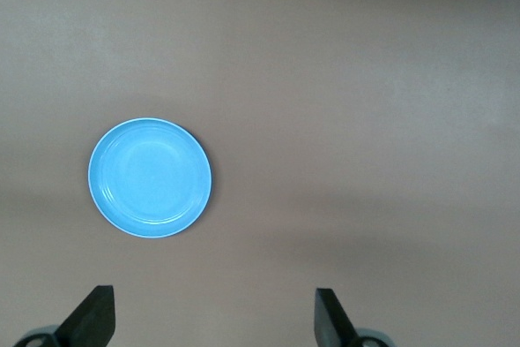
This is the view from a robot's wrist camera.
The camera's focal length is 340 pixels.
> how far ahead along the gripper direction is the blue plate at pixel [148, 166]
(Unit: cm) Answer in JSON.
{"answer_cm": 40.6}
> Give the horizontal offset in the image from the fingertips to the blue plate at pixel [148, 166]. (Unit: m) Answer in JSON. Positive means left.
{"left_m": 0.137}
